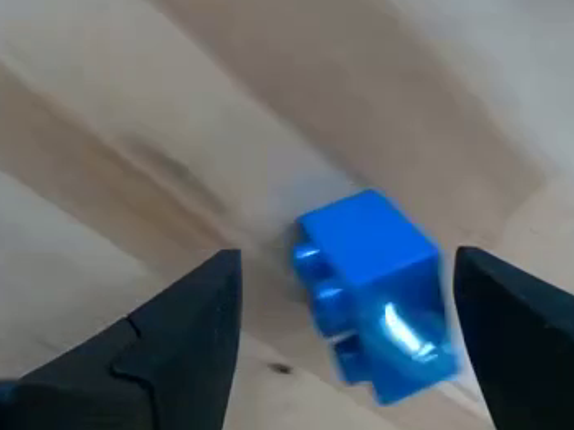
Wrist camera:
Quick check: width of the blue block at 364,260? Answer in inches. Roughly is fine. 1 inch
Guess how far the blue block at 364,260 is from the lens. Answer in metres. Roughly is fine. 0.11 metres
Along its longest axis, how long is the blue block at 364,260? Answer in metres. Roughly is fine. 0.04 metres
